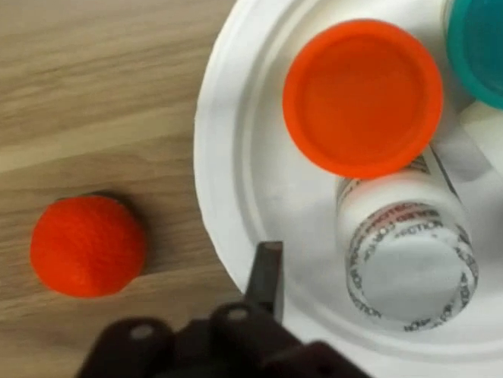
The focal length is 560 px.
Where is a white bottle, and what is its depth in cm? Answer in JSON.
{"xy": [403, 230], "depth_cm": 16.2}
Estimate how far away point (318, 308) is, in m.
0.259
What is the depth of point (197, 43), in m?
0.225
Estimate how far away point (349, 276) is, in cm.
17.0
